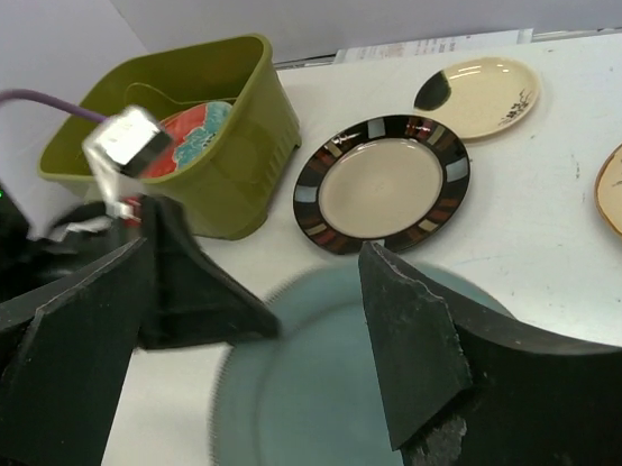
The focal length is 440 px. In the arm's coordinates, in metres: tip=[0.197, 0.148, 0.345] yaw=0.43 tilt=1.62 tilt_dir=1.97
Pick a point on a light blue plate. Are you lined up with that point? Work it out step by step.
Light blue plate: at (299, 403)
Where the gripper would land if lowered straight down: (439, 460)
Gap right in the image: about -0.055 m
Gap up in the image: about 0.005 m
Image right, in the arm's axes = (cos(yaw), sin(yaw)) = (cos(0.43), sin(0.43)) = (0.909, 0.417)
Image up, in the arm's axes = (-sin(yaw), cos(yaw)) = (-0.417, 0.909)
Move = gap right * image right + gap up * image up = -0.055 * (0.909, 0.417) + 0.005 * (-0.417, 0.909) = (-0.052, -0.018) m
Target = tip + move = (0.197, 0.148) + (-0.052, -0.018) = (0.145, 0.130) m
Distance to move = sqrt((-0.052)^2 + (-0.018)^2) = 0.055 m
Lined up (within 0.02 m)? 0.055 >= 0.02, so no
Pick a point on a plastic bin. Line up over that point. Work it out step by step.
Plastic bin: at (223, 190)
Where the gripper would land if lowered straight down: (439, 460)
Gap right in the image: about -0.171 m
Gap up in the image: about 0.293 m
Image right, in the arm's axes = (cos(yaw), sin(yaw)) = (cos(0.43), sin(0.43)) = (0.909, 0.417)
Image up, in the arm's axes = (-sin(yaw), cos(yaw)) = (-0.417, 0.909)
Move = gap right * image right + gap up * image up = -0.171 * (0.909, 0.417) + 0.293 * (-0.417, 0.909) = (-0.278, 0.195) m
Target = tip + move = (0.197, 0.148) + (-0.278, 0.195) = (-0.081, 0.343) m
Distance to move = sqrt((-0.278)^2 + 0.195^2) = 0.340 m
Lined up before moving (within 0.02 m)? 0.340 >= 0.02, so no
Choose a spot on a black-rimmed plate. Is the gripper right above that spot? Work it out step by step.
Black-rimmed plate: at (389, 180)
Where the gripper would land if lowered straight down: (439, 460)
Gap right in the image: about 0.015 m (as if seen from straight overhead; perspective puts the point's pixel left of the landing spot)
Gap up in the image: about 0.312 m
Image right, in the arm's axes = (cos(yaw), sin(yaw)) = (cos(0.43), sin(0.43)) = (0.909, 0.417)
Image up, in the arm's axes = (-sin(yaw), cos(yaw)) = (-0.417, 0.909)
Move = gap right * image right + gap up * image up = 0.015 * (0.909, 0.417) + 0.312 * (-0.417, 0.909) = (-0.116, 0.290) m
Target = tip + move = (0.197, 0.148) + (-0.116, 0.290) = (0.081, 0.438) m
Distance to move = sqrt((-0.116)^2 + 0.290^2) = 0.312 m
Lined up (within 0.02 m)? 0.312 >= 0.02, so no
